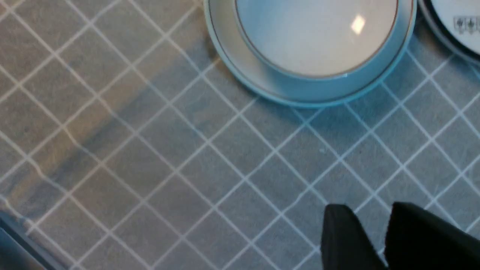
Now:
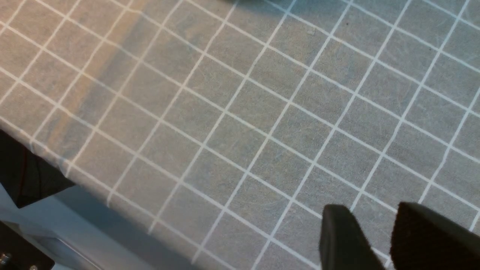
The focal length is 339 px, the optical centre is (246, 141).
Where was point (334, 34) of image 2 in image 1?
[344, 159]
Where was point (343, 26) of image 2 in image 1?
[356, 153]
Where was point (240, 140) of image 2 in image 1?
[220, 242]
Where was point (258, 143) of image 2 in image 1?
[237, 249]
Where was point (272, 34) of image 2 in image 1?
[284, 141]
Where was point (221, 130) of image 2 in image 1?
[204, 228]
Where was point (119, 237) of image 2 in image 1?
hidden
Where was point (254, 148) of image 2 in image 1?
[232, 253]
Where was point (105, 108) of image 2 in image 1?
[83, 175]
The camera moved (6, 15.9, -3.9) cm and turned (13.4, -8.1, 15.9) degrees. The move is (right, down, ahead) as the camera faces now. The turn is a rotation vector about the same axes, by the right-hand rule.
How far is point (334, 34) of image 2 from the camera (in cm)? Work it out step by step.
In image 1: (344, 159)
Lens distortion: small
Corrected for the turn = (344, 159) rotated by (-13.4, 8.1, -15.9) degrees = (415, 206)
Disparity in y = 206 - 34 = 172 px
Pixels from centre = 206 - 141 = 65 px
Depth = (focal length × move down - pixels from centre × move ahead) / disparity = (339 × 15.9 - 65 × (-3.9)) / 172 = (5390.1 - (-253.5)) / 172 = 5643.6 / 172 = 32.8 cm
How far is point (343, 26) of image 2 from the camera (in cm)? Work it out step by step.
In image 1: (356, 153)
Lens distortion: small
Corrected for the turn = (356, 153) rotated by (-13.4, 8.1, -15.9) degrees = (426, 196)
Disparity in y = 196 - 26 = 170 px
Pixels from centre = 196 - 141 = 55 px
Depth = (focal length × move down - pixels from centre × move ahead) / disparity = (339 × 15.9 - 55 × (-3.9)) / 170 = (5390.1 - (-214.5)) / 170 = 5604.6 / 170 = 33.0 cm
